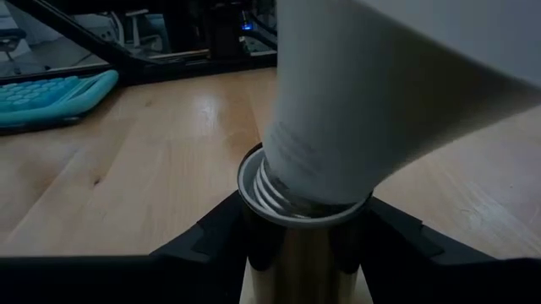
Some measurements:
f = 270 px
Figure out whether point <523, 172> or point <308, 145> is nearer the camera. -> point <308, 145>
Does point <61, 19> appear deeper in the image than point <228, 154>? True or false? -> true
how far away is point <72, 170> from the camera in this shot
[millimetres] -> 234 mm
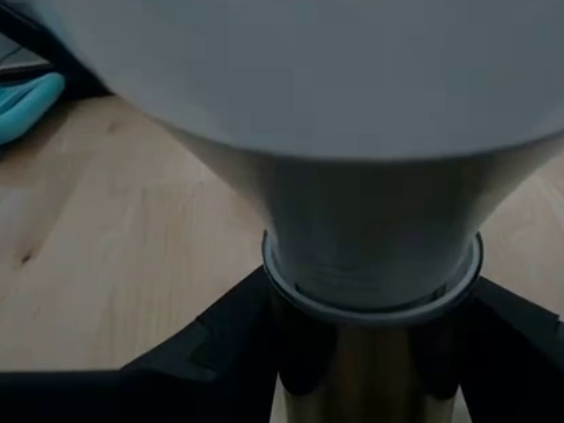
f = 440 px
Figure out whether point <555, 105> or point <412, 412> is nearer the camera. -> point <555, 105>
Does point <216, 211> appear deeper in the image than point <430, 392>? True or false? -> true
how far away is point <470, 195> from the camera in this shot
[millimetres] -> 47 mm
